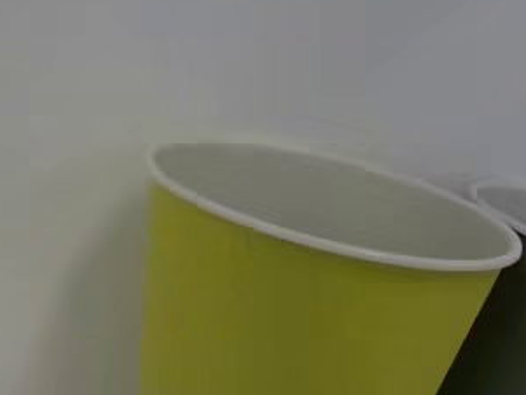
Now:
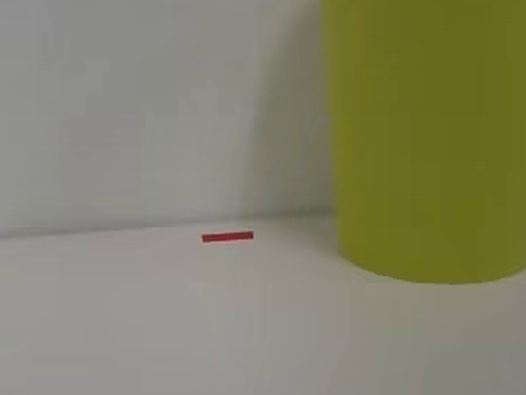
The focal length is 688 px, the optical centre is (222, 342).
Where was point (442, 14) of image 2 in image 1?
[293, 333]
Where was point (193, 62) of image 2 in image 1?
out of view
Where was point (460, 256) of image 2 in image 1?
out of view
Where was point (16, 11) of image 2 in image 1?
out of view
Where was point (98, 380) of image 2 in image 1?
out of view
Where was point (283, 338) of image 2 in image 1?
out of view
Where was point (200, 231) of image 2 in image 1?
out of view
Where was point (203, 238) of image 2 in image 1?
out of view
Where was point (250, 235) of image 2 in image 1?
out of view
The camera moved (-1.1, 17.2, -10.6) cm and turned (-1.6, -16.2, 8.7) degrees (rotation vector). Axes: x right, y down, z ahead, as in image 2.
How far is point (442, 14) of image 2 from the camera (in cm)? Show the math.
Match in image 1: (293, 333)
Lens distortion: small
Without the rotation = (293, 333) rotated by (1.6, 16.2, -8.7) degrees = (497, 285)
Shift in y = 285 - 14 = 271 px
Pixels from centre = 285 - 342 = -57 px
Depth = (focal length * move down - pixels from centre * move ahead) / shift = (688 * 17.2 - (-57) * (-10.6)) / 271 = (11833.6 - 604.2) / 271 = 11229.4 / 271 = 41.4 cm
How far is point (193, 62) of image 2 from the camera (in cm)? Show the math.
Match in image 1: out of view, so can't triangulate
Depth ≈ 57.9 cm
